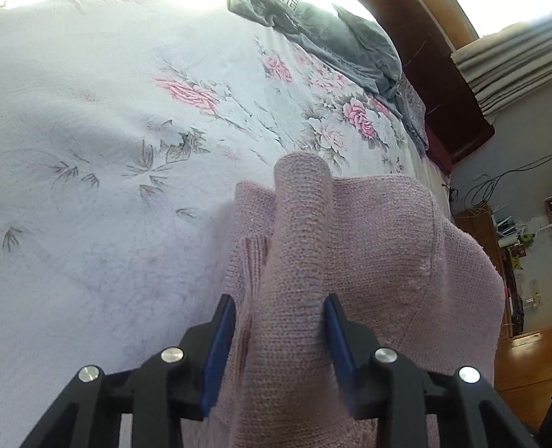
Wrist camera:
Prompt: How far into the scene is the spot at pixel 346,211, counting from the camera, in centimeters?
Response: about 15.7 cm

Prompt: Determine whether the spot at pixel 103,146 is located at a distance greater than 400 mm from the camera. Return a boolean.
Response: false

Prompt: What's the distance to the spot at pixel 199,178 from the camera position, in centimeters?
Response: about 20.4 cm

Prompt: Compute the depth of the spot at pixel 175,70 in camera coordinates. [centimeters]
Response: about 35.8 cm

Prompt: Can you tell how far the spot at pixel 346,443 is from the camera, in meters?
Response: about 0.094 m

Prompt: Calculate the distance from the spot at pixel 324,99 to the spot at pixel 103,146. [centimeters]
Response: about 69.1 cm

